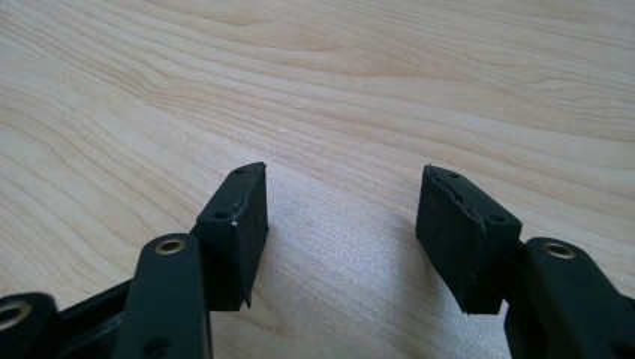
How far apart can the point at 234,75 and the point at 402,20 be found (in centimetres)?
10.1

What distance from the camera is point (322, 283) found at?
97 millimetres

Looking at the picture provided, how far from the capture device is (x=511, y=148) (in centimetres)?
12.9

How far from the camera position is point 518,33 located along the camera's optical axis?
178 millimetres

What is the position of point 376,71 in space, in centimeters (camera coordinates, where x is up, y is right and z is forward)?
(5.2, 2.9, 15.6)

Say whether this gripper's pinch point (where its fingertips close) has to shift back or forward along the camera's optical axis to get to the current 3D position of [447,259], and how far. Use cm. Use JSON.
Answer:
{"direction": "back", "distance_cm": 3.6}

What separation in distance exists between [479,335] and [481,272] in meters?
0.04

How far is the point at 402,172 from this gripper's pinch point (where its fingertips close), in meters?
0.03

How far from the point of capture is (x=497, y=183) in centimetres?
11.9

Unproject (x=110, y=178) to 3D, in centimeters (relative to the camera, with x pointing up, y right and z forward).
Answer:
(0.0, -7.5, 11.8)

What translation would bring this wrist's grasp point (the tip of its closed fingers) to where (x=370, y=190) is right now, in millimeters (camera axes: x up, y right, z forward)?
(2, 10, 4)

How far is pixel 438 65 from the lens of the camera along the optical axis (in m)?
0.16

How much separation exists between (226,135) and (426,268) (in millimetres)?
89

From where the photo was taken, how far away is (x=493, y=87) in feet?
0.49

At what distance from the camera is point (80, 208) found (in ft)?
0.36

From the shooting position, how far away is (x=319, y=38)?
0.17m

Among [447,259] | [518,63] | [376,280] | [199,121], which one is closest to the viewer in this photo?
[447,259]

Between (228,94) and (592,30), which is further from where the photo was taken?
(592,30)

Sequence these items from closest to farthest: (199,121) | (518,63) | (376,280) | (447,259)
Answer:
(447,259) < (376,280) < (199,121) < (518,63)

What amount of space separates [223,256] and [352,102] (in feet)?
0.32

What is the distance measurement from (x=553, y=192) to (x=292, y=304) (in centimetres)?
10.1

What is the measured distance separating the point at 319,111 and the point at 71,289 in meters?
0.11

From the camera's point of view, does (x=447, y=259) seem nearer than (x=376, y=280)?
Yes

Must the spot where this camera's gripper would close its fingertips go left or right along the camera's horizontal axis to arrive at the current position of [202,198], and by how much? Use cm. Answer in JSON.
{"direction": "left", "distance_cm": 4.9}

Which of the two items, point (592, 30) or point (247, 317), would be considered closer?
point (247, 317)

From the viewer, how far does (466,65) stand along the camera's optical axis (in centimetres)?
16.0

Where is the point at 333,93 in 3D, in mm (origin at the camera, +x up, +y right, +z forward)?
(39, 7, 146)
